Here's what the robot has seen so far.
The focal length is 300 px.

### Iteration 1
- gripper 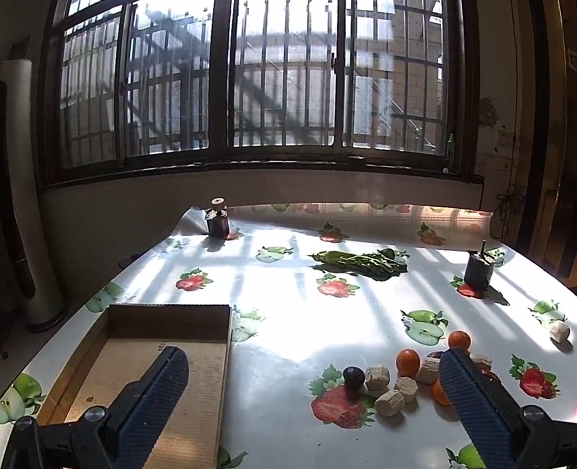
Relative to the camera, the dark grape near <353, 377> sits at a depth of thirty centimetres.
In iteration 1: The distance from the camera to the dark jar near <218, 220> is seventy-six centimetres.
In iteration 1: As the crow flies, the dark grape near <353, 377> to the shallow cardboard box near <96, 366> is thirty-three centimetres.

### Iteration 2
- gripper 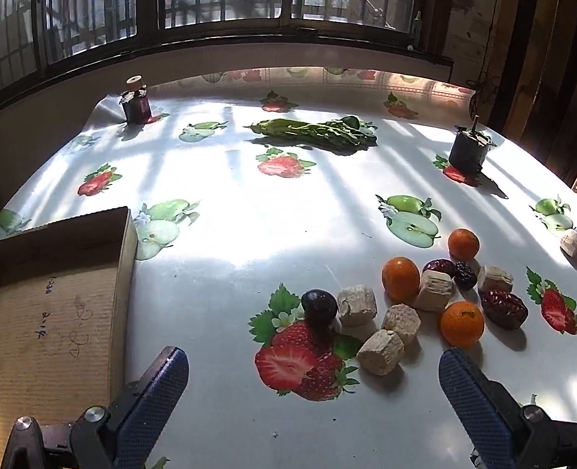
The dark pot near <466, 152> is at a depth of thirty-nine centimetres.

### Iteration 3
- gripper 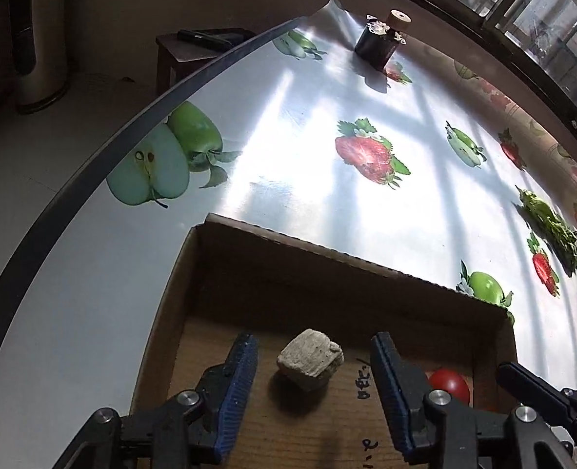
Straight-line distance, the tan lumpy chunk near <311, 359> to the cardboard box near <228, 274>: six centimetres.

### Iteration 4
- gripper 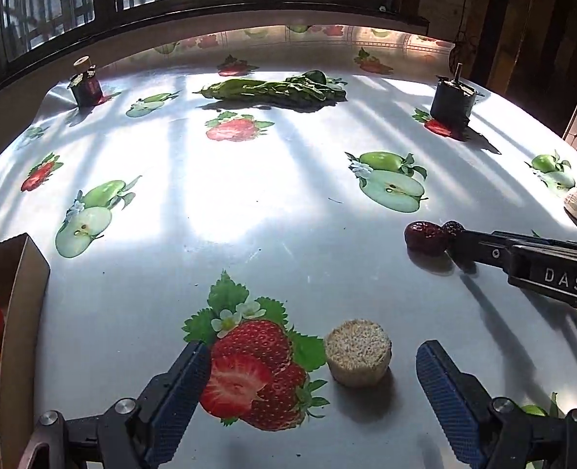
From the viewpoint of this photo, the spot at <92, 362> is fourteen centimetres away.
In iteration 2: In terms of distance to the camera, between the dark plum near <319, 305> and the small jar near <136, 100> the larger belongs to the small jar.
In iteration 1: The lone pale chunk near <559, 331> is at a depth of thirty centimetres.
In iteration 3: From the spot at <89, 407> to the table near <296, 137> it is twenty-three centimetres.
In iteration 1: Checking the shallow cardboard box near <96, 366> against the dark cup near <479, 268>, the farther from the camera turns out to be the dark cup.
